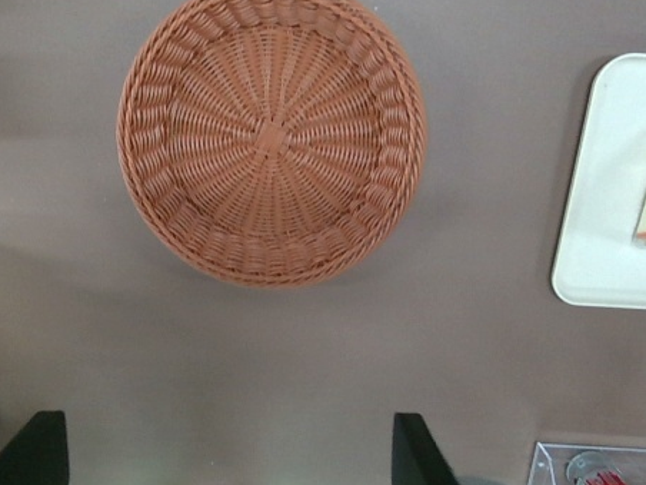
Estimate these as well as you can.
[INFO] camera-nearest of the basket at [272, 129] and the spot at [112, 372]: The basket at [272, 129]
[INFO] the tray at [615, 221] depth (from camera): 621 millimetres
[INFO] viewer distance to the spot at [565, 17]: 559 millimetres
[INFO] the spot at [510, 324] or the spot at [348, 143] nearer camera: The spot at [348, 143]
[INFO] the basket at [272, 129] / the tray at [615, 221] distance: 380 millimetres
